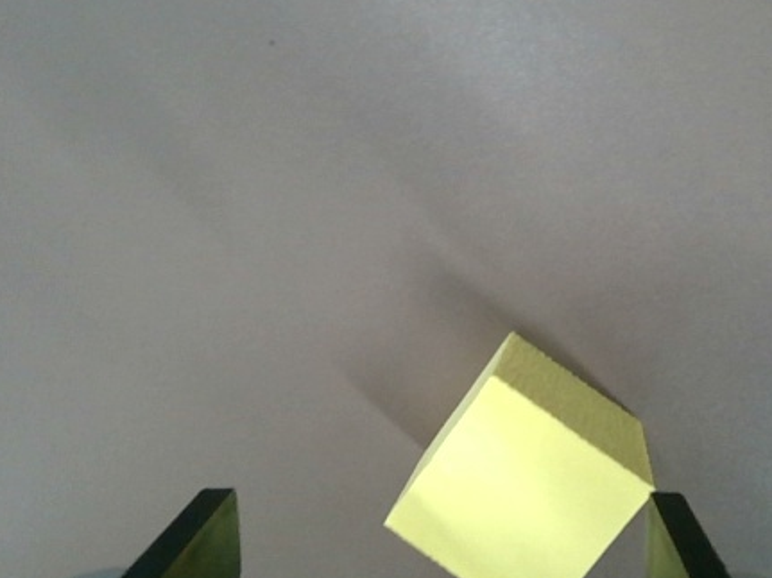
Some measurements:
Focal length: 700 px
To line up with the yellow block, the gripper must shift right.
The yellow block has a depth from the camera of 8.4 inches.
